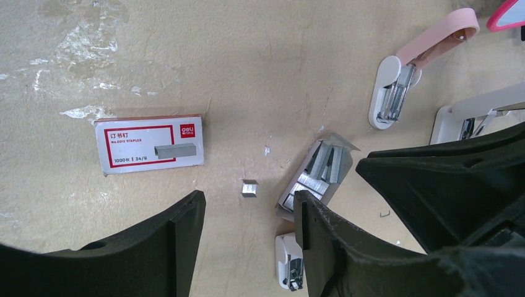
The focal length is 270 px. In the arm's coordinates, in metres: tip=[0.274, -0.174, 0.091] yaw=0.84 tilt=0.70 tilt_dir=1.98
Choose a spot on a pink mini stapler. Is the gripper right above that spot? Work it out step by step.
Pink mini stapler: pixel (456, 28)
Going straight down, the gripper lands at: (225, 162)
Offset right in the image: about 0.151 m
Offset up in the image: about 0.102 m
Image right, in the arm's axes = (cos(yaw), sin(yaw)) = (cos(0.84), sin(0.84)) = (0.667, 0.745)
Image up, in the arm's axes = (-sin(yaw), cos(yaw)) = (-0.745, 0.667)
Move = offset right * image right + offset up * image up = 0.151 * (0.667, 0.745) + 0.102 * (-0.745, 0.667) = (0.025, 0.181) m
Goal = tip + move = (0.274, -0.174) + (0.025, 0.181) = (0.299, 0.007) m
Distance to move = sqrt(0.025^2 + 0.181^2) = 0.183 m
Lined up (within 0.02 m)? 0.183 >= 0.02, so no
